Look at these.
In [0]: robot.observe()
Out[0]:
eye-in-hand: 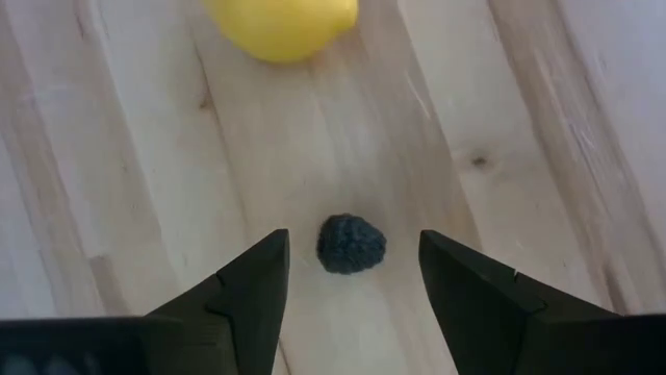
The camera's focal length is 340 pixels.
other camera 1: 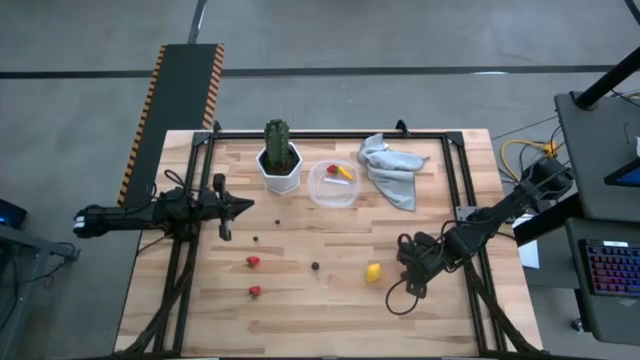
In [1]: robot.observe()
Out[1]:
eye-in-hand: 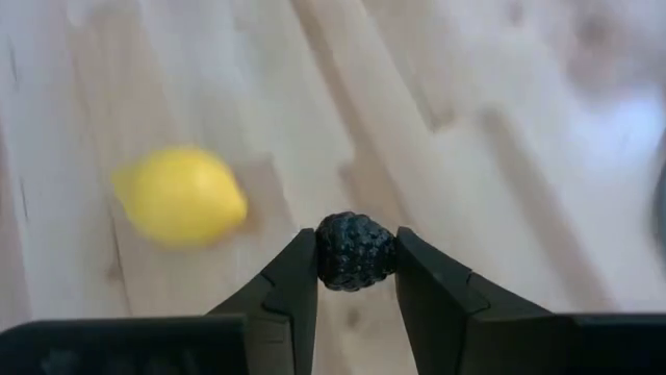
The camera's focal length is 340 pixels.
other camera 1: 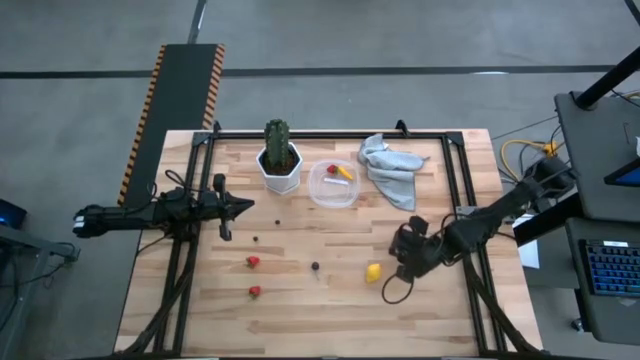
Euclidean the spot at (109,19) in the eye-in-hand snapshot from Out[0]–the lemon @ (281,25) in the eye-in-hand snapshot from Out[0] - 10.2 cm
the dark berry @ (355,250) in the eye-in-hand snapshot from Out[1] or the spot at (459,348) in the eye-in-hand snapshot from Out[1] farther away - the dark berry @ (355,250) in the eye-in-hand snapshot from Out[1]
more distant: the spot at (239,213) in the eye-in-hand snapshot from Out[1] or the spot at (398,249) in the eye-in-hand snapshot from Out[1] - the spot at (239,213) in the eye-in-hand snapshot from Out[1]
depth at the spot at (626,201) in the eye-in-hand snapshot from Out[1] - 17.7 cm
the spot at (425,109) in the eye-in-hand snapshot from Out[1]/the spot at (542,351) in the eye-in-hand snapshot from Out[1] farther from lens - the spot at (425,109) in the eye-in-hand snapshot from Out[1]
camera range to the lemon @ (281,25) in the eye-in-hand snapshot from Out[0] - 11.7 cm
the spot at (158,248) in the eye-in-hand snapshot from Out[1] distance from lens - 17.3 cm
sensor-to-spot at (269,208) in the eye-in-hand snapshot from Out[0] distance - 14.9 cm
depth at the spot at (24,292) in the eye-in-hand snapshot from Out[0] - 17.4 cm
